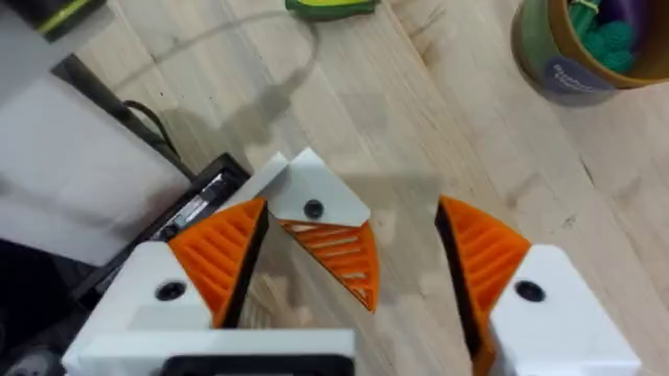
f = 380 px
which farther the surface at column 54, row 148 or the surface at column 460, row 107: surface at column 460, row 107
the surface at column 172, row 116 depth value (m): 0.367
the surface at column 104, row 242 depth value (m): 0.168
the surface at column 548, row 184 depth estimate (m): 0.385
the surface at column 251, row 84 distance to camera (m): 0.369
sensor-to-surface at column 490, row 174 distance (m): 0.382
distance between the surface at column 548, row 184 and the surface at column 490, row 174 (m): 0.060
